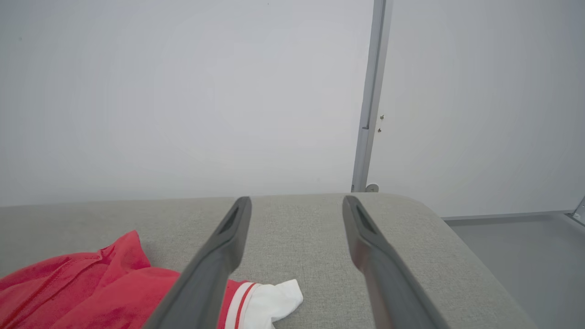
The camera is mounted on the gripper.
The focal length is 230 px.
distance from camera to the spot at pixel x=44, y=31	46 cm
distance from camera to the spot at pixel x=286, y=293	27 cm
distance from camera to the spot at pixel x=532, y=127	72 cm
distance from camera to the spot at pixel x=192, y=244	36 cm
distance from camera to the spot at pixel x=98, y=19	46 cm
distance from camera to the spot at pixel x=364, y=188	75 cm
